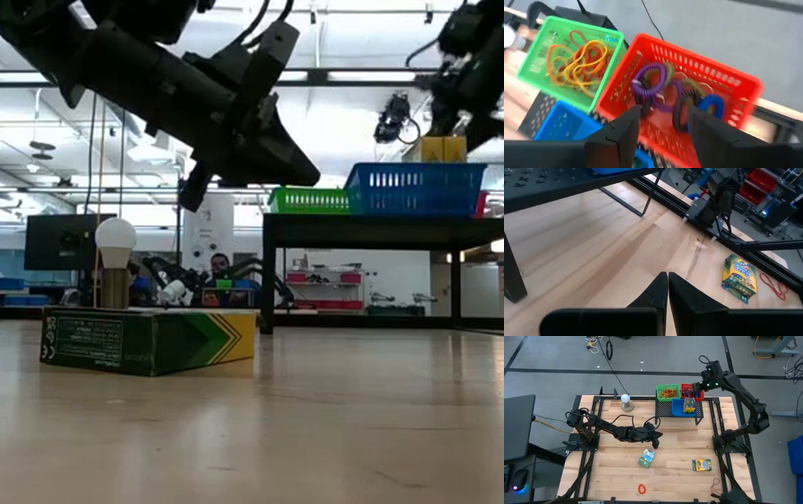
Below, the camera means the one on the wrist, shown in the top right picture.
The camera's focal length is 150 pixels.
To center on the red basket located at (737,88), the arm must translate right.
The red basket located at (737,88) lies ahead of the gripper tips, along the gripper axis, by 7 centimeters.
